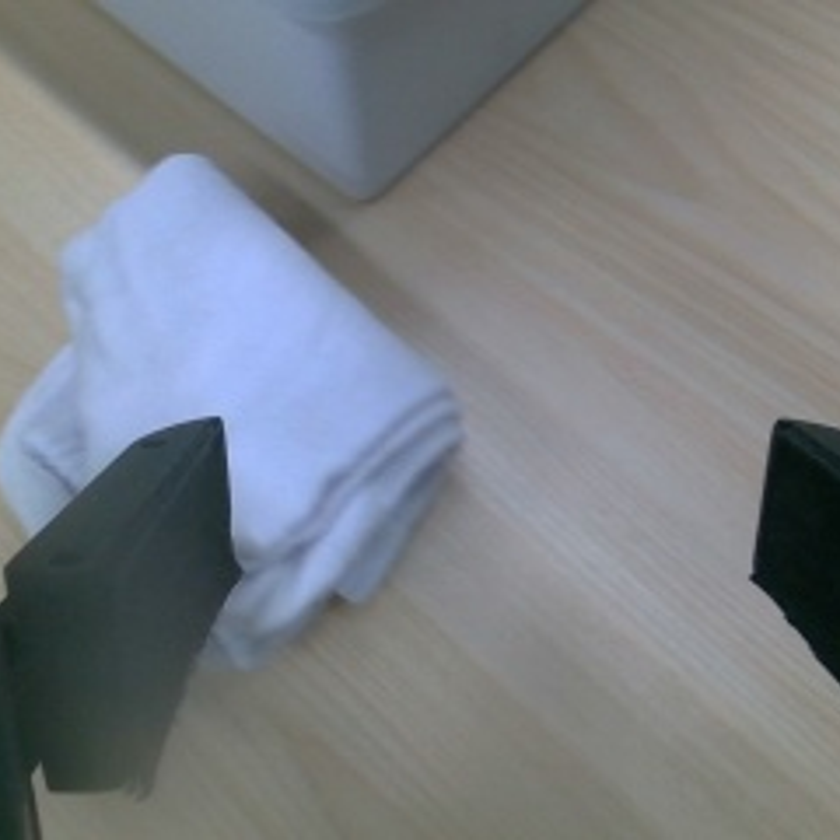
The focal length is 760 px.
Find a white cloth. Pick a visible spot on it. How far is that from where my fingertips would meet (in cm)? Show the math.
Where the fingertips would meet: pixel (485, 463), depth ≈ 11.2 cm
White cloth: pixel (222, 334), depth ≈ 15.3 cm
Ahead = object depth - fingertip depth = 15.3 - 11.2 = 4.1 cm
Right of the fingertips ≈ -5.0 cm
Down from the fingertips ≈ -2.4 cm
Distance = √(ahead² + right² + down²) = √(4.1² + (-5.0)² + (-2.4)²) = 6.9 cm
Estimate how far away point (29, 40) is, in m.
0.225
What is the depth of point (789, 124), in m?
0.212
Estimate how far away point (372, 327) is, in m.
0.160
